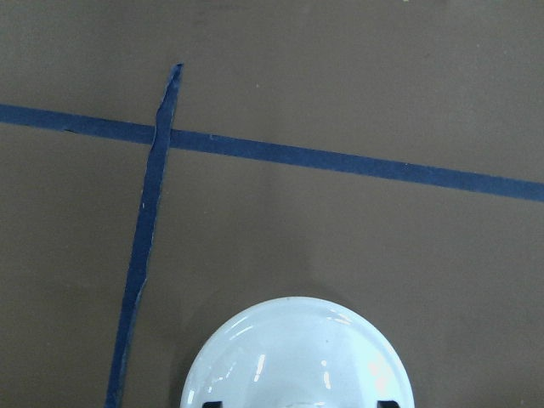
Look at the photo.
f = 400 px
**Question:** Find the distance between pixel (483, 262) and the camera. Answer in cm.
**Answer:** 20.0

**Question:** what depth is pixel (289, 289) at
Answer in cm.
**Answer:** 19.6

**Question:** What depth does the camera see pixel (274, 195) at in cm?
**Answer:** 20.0

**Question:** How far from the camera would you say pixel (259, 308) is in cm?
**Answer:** 18.7

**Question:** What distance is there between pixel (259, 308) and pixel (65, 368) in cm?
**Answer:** 9.8

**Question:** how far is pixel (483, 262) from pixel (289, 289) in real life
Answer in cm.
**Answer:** 9.9

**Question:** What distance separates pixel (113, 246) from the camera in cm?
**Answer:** 19.5

